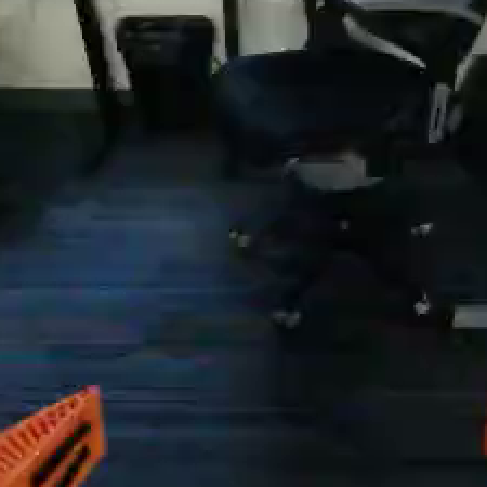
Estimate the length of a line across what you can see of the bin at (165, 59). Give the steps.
Physical size ≈ 43.5 cm
Opposite edges: (165, 16), (165, 130)
Size in pixels = 130 - 16 = 114 px
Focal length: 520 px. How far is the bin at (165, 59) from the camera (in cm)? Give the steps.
Distance from the camera = focal length · physical size / size in pixels = 520 · 43.5 / 114 = 198.4 cm
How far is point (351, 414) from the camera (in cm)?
115.1
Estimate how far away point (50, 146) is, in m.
2.066
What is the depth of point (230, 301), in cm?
141.4
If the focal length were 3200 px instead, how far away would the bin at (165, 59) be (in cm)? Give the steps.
Distance from the camera = focal length · physical size / size in pixels = 3200 · 43.5 / 114 = 1221.1 cm
